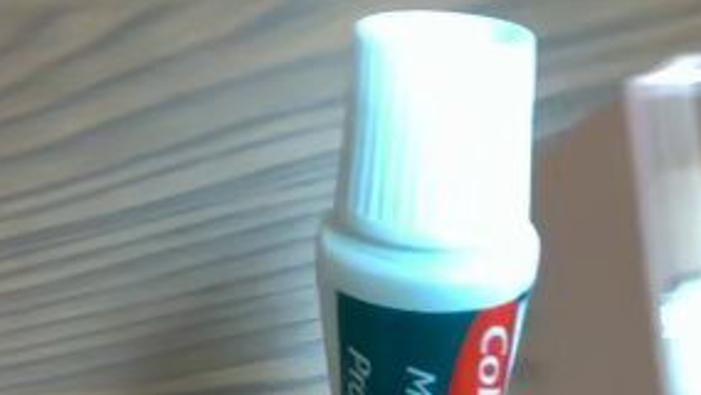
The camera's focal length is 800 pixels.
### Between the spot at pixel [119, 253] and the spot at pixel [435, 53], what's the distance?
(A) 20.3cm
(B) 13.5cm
(A)

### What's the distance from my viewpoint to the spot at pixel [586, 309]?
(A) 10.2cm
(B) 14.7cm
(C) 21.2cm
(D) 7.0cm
(C)

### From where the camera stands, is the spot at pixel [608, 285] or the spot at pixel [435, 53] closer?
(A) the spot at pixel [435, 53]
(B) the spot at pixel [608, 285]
(A)

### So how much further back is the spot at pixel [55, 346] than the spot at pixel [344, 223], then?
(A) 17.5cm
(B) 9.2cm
(A)

